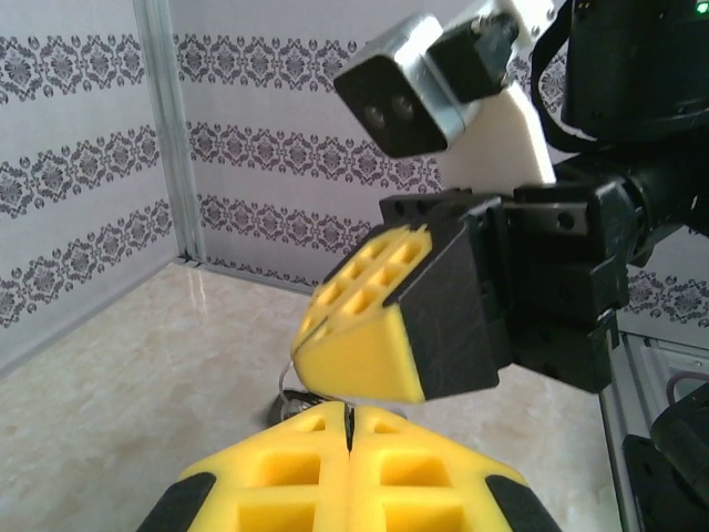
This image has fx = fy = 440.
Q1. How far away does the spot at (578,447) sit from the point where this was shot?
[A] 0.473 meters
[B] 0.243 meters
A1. [A]

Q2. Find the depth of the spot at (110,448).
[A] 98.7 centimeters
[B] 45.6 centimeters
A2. [B]

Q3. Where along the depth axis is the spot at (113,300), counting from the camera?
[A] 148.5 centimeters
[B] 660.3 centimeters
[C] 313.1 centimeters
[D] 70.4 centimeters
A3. [D]

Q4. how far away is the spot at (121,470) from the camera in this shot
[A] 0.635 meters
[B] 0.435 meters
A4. [B]

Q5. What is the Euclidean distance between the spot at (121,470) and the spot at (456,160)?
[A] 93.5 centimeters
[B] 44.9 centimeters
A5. [B]

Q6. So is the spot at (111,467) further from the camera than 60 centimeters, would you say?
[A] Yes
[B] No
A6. [B]

